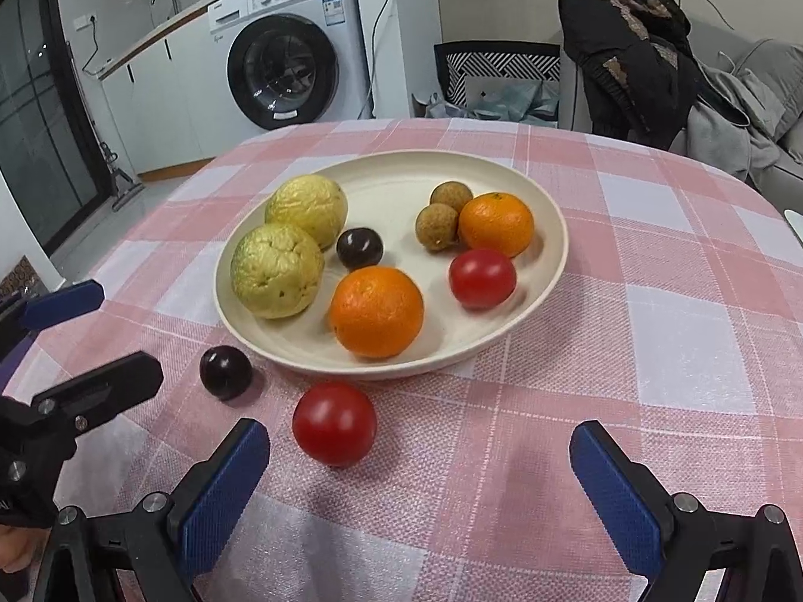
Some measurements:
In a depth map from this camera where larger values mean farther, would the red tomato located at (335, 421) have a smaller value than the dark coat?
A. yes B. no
A. yes
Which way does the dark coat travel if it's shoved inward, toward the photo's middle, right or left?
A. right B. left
B. left
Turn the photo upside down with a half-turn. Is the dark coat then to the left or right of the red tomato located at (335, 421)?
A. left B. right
A. left
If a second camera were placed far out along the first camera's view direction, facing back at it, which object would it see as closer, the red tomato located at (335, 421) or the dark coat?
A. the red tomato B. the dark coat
B. the dark coat
